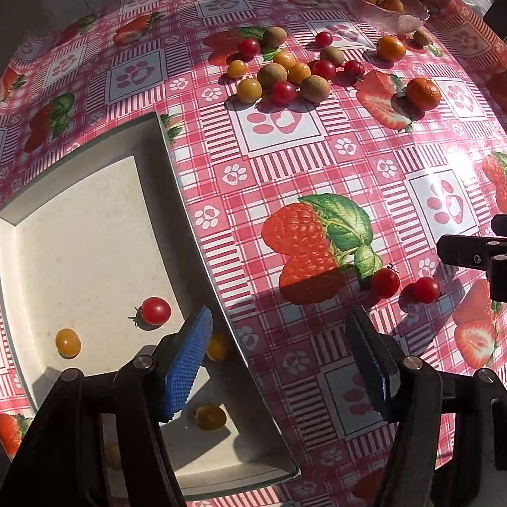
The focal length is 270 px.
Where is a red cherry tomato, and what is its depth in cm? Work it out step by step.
Pixel: (384, 282)
Endpoints: (385, 267), (385, 298)
Span in pixels = 298 − 267 = 31 px
Actual span ≈ 2.2 cm
Distance from the camera = focal length × actual span ÷ span in pixels = 270 × 2.2 ÷ 31 = 19.2 cm
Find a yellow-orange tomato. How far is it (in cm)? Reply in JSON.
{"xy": [298, 72], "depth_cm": 21.8}
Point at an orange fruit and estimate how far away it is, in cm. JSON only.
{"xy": [423, 91], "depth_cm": 20.9}
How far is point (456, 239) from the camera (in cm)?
13.4
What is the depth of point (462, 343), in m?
0.187
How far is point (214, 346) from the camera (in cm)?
16.0
